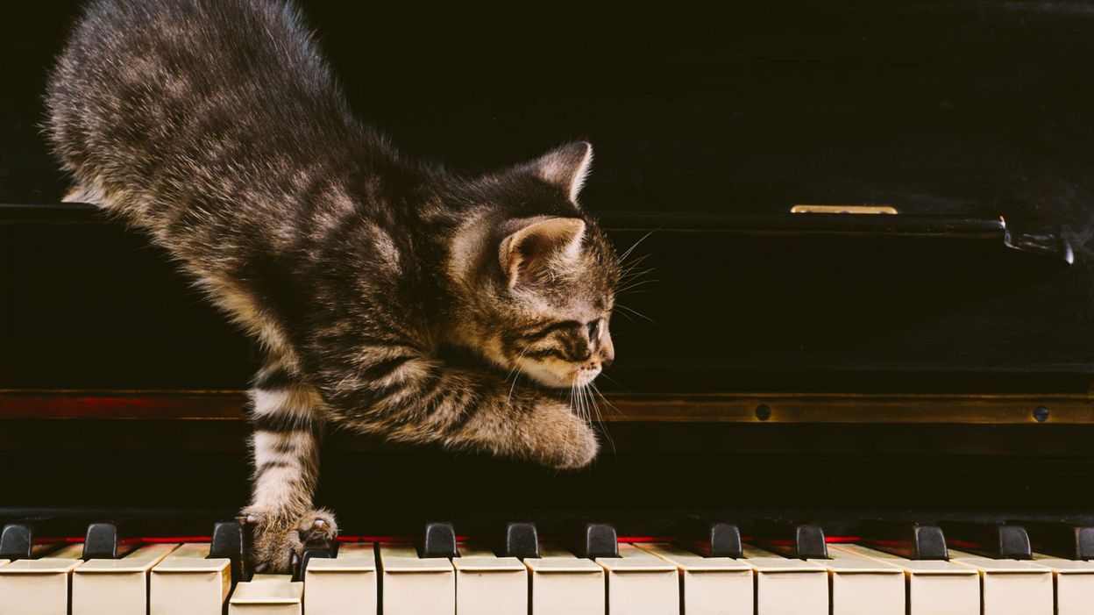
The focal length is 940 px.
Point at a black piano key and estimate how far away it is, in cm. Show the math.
Position in the image: (988, 539)
Opposite edges: (942, 529), (1032, 549)
Apparent size = √((1032 - 942)² + (549 - 529)²) = 92 px
Physical size ≈ 3.0 cm
Distance = focal length · physical size / apparent size = 940 · 3.0 / 92 = 30.7 cm
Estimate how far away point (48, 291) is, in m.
0.331
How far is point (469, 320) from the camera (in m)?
0.375
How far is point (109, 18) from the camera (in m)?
0.364
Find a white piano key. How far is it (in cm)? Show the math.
Position in the image: (863, 584)
Opposite edges: (810, 561), (905, 602)
Apparent size = √((905 - 810)² + (602 - 561)²) = 103 px
Physical size ≈ 3.1 cm
Distance = focal length · physical size / apparent size = 940 · 3.1 / 103 = 28.3 cm
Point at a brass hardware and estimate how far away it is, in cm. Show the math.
Position in the image: (842, 209)
Opposite edges: (790, 208), (896, 210)
Apparent size = √((896 - 790)² + (210 - 208)²) = 106 px
Physical size ≈ 4.1 cm
Distance = focal length · physical size / apparent size = 940 · 4.1 / 106 = 36.4 cm
